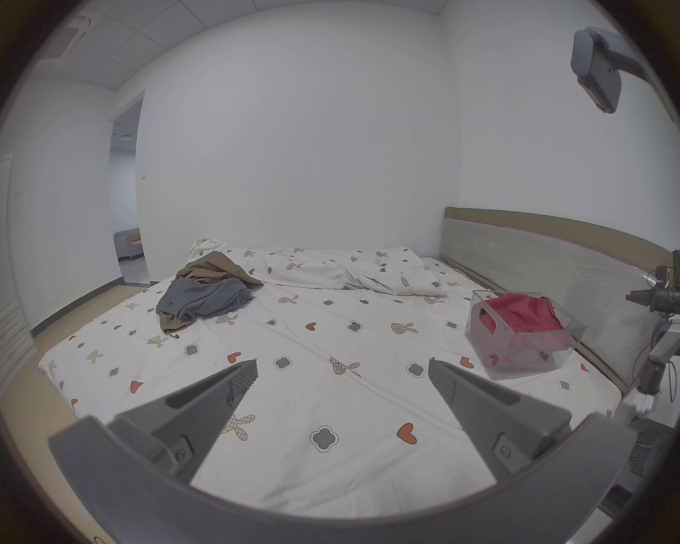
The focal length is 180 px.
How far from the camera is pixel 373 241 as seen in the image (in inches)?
53.42

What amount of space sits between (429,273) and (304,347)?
69.9 centimetres

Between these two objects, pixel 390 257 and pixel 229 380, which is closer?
pixel 229 380

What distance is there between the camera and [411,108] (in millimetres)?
1033

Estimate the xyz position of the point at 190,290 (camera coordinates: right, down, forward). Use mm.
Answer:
(-549, 62, 557)

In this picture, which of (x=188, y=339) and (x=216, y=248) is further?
(x=216, y=248)

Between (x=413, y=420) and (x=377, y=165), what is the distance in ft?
4.590

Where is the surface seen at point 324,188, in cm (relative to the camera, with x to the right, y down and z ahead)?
(-11.2, -59.9, 123.5)

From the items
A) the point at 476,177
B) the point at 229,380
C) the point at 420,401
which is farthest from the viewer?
the point at 476,177

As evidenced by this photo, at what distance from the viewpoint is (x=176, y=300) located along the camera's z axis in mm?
532

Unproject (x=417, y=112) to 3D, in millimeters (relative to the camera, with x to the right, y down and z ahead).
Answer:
(582, -1214, 1042)

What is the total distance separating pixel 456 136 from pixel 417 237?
91.9 cm

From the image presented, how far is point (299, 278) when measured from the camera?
90.7 cm

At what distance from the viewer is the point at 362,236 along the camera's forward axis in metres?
1.345

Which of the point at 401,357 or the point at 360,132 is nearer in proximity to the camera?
the point at 401,357

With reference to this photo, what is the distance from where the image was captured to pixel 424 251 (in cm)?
139.9

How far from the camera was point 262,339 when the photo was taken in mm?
508

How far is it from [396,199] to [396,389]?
4.114 ft

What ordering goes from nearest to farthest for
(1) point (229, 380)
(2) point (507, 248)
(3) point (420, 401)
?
(1) point (229, 380) → (3) point (420, 401) → (2) point (507, 248)

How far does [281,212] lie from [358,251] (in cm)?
63.7

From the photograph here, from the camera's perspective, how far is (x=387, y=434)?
0.255 meters

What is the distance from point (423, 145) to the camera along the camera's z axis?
114.0cm

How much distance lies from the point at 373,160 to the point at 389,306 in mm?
1053
